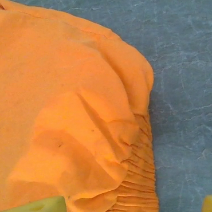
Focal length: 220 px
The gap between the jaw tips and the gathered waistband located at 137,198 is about 10.2 centimetres.
